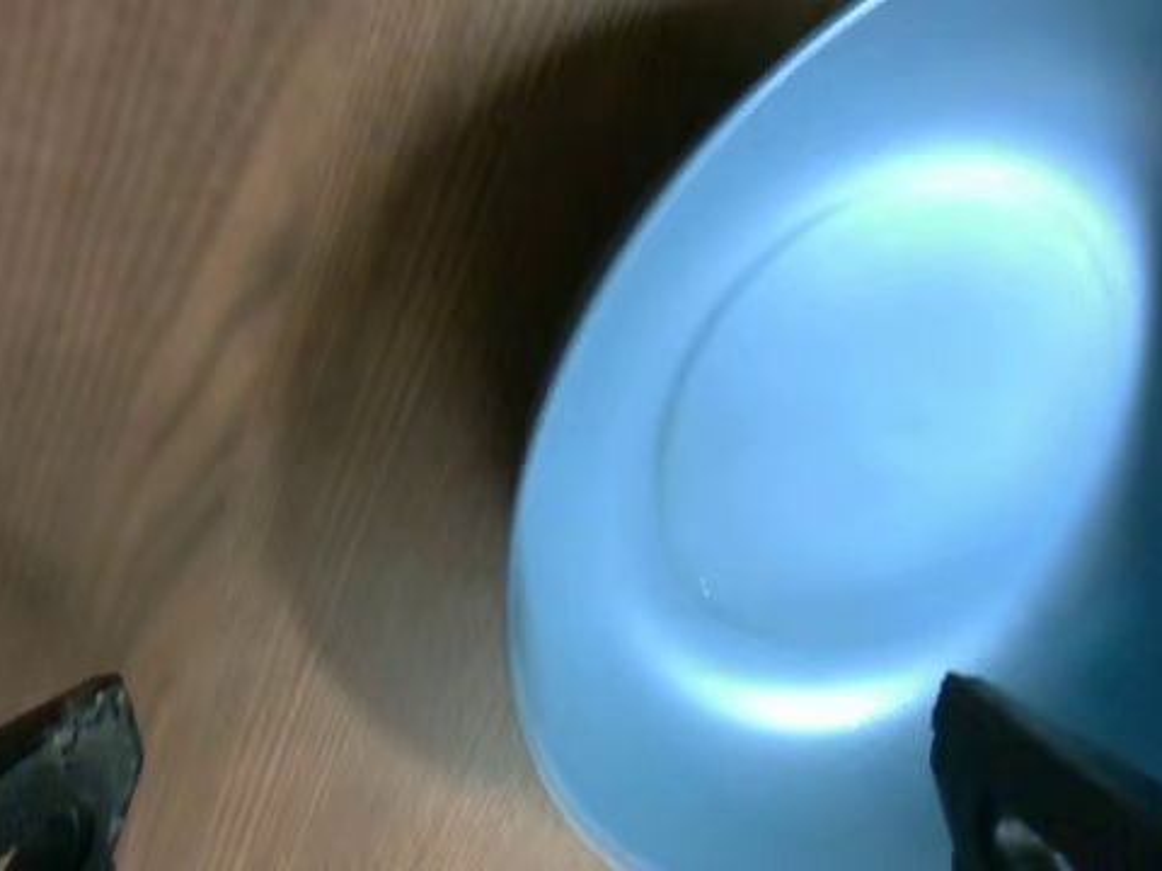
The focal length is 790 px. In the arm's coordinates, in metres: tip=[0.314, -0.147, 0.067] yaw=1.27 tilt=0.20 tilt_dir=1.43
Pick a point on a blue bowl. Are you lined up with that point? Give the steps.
Blue bowl: pixel (916, 443)
Going straight down, the gripper lands at: (448, 460)
Error right in the image ≈ 0.112 m
Error up in the image ≈ -0.006 m (as if seen from straight overhead; perspective puts the point's pixel above the landing spot)
Image right, in the arm's axes = (cos(yaw), sin(yaw)) = (cos(1.27), sin(1.27)) = (0.296, 0.955)
Image up, in the arm's axes = (-sin(yaw), cos(yaw)) = (-0.955, 0.296)
Move = error right * image right + error up * image up = 0.112 * (0.296, 0.955) + (-0.006) * (-0.955, 0.296) = (0.039, 0.105) m
New position = tip + move = (0.314, -0.147) + (0.039, 0.105) = (0.353, -0.042) m
Length of the move = sqrt(0.039^2 + 0.105^2) = 0.112 m
Lined up (within 0.02 m)? 0.112 >= 0.02, so no
